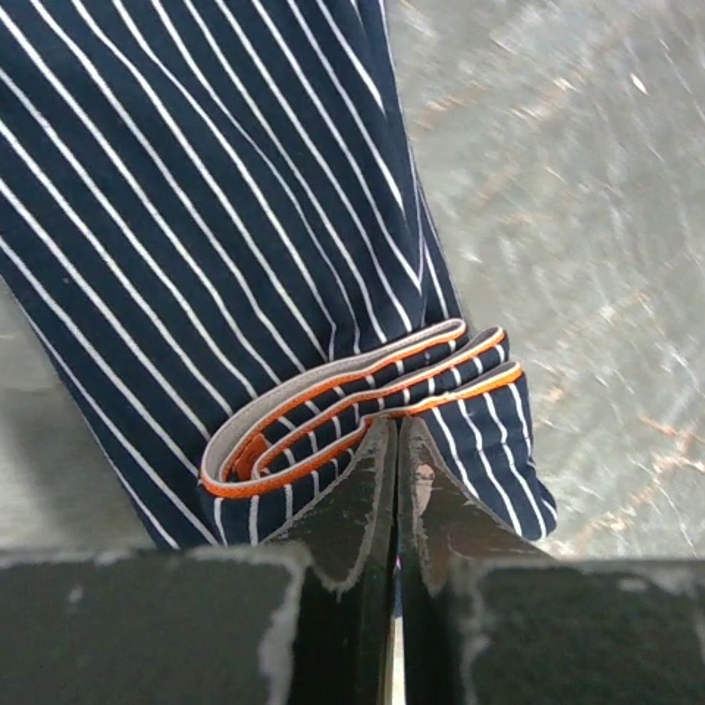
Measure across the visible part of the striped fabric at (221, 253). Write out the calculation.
Actual size ≈ 9.3 cm
Opposite edges: (32, 326), (417, 179)
Size in pixels = √((417 − 32)² + (326 − 179)²) = 412 px
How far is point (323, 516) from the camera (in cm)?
8.9
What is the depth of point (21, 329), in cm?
12.3
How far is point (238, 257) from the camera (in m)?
0.140
